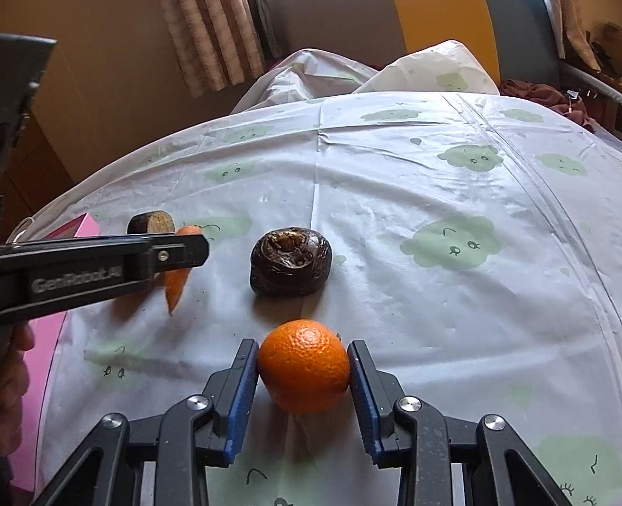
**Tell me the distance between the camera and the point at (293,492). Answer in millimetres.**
The camera is separated from the point at (293,492) by 87 mm.

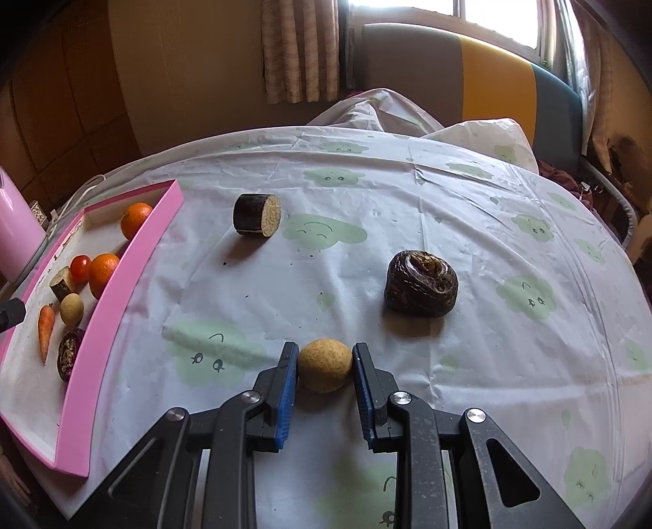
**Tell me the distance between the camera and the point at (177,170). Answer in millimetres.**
The camera is separated from the point at (177,170) by 311 mm.

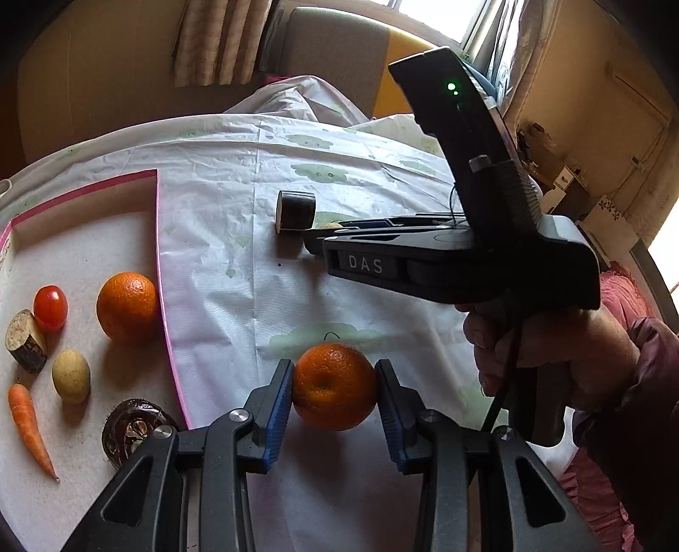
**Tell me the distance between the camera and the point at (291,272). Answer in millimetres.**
The camera is separated from the point at (291,272) by 183 mm.

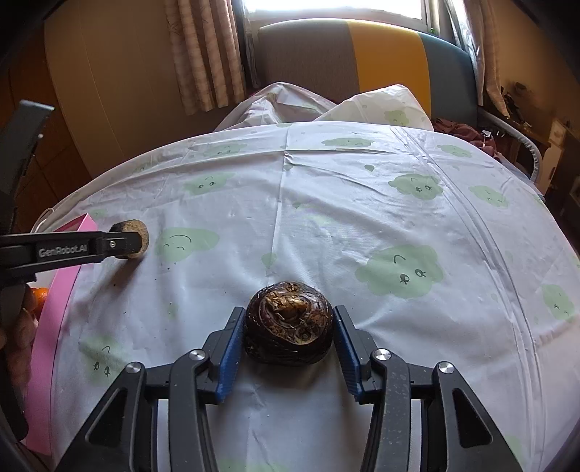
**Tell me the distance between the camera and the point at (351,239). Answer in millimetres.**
The camera is separated from the point at (351,239) by 161 mm.

